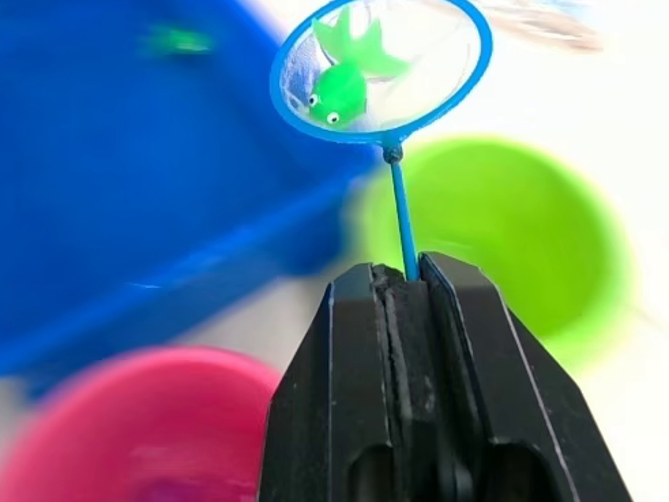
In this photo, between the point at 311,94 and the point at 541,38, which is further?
the point at 541,38

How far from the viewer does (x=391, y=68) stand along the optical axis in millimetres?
177

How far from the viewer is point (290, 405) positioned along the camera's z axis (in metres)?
0.062

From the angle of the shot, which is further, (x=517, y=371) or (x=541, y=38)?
(x=541, y=38)

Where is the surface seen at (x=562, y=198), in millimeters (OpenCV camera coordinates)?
(108, -25, 248)

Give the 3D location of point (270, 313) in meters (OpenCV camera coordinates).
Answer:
(-0.033, 0.032, 0.279)

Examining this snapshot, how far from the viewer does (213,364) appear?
186mm

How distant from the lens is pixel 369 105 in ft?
0.572

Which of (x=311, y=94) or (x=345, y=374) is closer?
(x=345, y=374)

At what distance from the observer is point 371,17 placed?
0.591 feet

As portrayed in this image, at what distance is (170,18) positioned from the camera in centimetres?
38.4

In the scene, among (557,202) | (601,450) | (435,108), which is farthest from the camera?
(557,202)

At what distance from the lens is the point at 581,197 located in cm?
24.1

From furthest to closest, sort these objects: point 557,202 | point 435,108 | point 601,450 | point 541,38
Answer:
1. point 541,38
2. point 557,202
3. point 435,108
4. point 601,450

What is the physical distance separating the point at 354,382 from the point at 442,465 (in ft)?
0.046

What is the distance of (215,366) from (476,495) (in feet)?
0.457

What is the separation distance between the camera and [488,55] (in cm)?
16.4

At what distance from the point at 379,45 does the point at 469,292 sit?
13.1cm

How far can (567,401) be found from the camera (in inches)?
2.34

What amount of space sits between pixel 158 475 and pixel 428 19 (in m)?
0.196

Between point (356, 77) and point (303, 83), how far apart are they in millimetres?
18

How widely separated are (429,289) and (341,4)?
5.35 inches

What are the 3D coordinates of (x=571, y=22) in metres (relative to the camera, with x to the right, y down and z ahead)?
(0.215, -0.207, 0.467)
